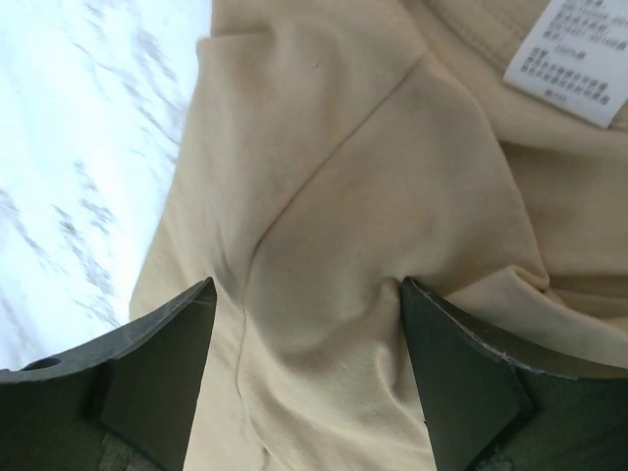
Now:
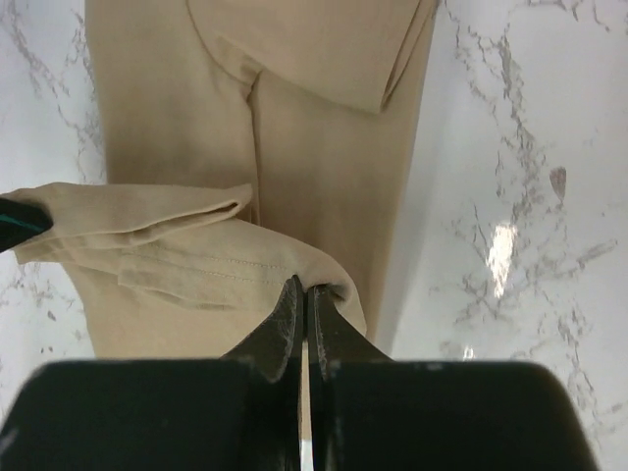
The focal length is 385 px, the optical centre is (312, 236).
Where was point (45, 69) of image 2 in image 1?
[46, 254]
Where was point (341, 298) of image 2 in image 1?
moved
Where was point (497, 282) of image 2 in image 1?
out of view
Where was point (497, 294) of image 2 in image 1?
out of view
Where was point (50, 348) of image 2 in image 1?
out of view
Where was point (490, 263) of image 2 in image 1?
out of view
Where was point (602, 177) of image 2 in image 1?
out of view
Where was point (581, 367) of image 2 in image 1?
out of view
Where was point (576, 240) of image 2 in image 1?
out of view
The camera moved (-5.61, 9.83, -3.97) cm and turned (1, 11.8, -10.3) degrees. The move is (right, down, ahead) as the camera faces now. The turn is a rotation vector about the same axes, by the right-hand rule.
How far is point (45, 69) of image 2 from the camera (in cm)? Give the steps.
Match in image 1: (46, 254)
Lens distortion: small
Corrected for the turn = (46, 254) rotated by (-1, -11.8, 10.3) degrees = (-92, 200)
Disparity in x = -92 − 45 = -137 px
Pixels from centre = -92 − 312 = -404 px
Depth = (focal length × move right − pixels from centre × move ahead) / disparity = (385 × (-5.61) − (-404) × (-3.97)) / (-137) = (-2159.85 − 1603.88) / (-137) = -3763.73 / (-137) = 27.5 cm
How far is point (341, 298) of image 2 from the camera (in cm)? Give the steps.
Match in image 1: it moved, so can't triangulate
Depth ≈ 15.4 cm
